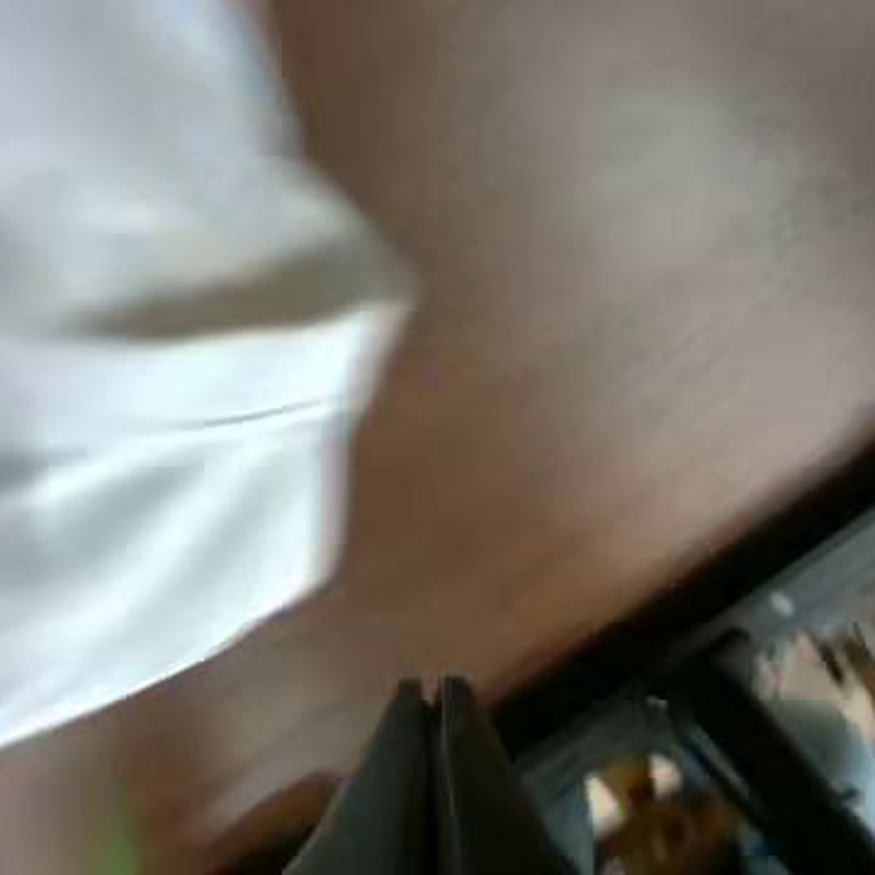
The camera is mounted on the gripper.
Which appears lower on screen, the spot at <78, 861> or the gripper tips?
The spot at <78, 861>
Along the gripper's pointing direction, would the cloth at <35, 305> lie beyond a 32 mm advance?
Yes
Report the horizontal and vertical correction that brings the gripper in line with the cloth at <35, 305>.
Left: 68 mm, then up: 34 mm
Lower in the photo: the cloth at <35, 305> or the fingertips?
The fingertips
